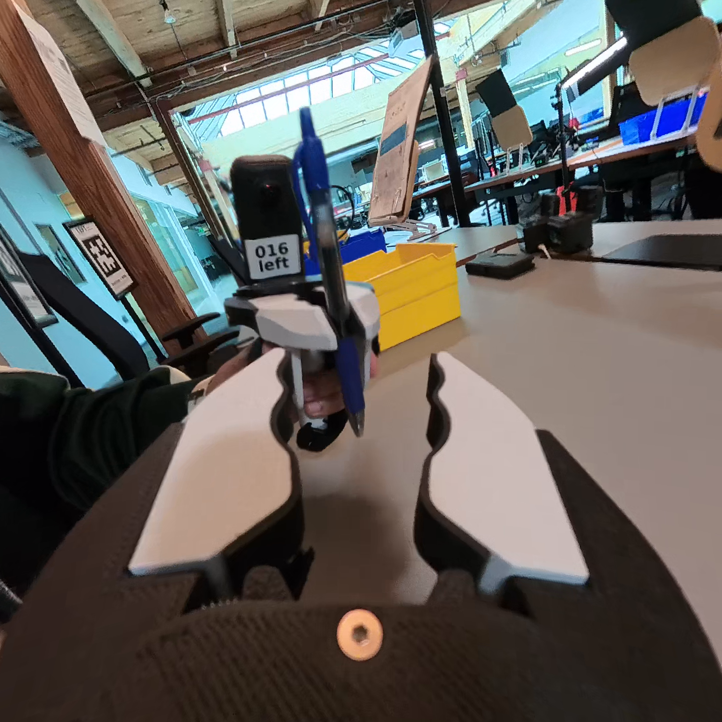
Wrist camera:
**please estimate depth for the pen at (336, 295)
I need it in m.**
0.167 m.

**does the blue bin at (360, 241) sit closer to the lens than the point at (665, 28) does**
Yes.

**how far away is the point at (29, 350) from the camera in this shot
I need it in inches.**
138.5 in.

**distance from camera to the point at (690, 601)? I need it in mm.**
158 mm.

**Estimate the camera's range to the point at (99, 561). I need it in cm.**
6.1 cm.

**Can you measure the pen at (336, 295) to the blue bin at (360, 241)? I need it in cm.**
77.1 cm.

